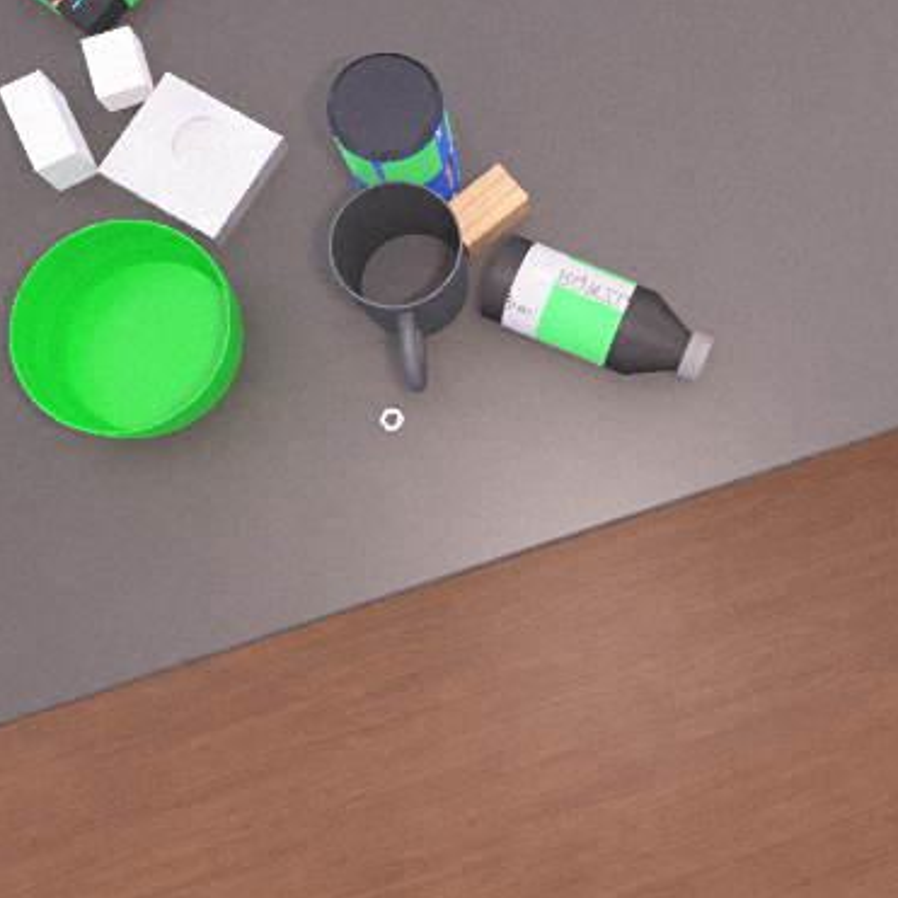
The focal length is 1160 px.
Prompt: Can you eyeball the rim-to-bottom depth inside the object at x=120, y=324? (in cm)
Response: 5.8

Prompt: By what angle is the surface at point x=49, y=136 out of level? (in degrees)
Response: 0

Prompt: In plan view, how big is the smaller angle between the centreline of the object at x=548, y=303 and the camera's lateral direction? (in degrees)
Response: 24

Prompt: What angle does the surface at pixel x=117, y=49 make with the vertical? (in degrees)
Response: 89

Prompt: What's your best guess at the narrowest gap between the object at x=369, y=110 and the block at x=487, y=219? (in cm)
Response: 0.5

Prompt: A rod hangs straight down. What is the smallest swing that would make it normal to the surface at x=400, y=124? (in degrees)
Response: 0

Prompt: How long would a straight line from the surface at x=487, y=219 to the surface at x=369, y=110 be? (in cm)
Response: 11.6

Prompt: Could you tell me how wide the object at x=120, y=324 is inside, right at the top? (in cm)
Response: 12.8

